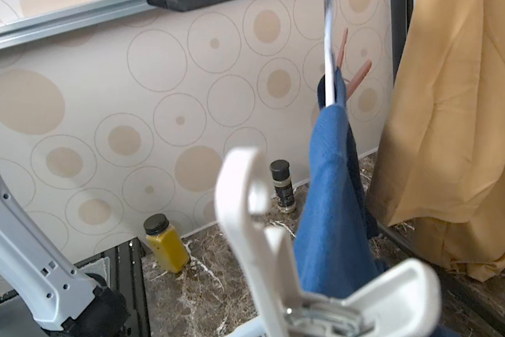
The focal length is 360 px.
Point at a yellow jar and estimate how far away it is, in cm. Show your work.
Location: (167, 242)
Edges: (149, 216), (181, 271)
Size in the image = sqrt((181 - 149)^2 + (271 - 216)^2) = 64 px
Physical size ≈ 11.6 cm
Depth = focal length * physical size / size in the image = 360 * 11.6 / 64 = 65.2 cm
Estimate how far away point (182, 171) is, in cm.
78.0
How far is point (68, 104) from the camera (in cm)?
63.4
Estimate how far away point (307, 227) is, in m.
0.112
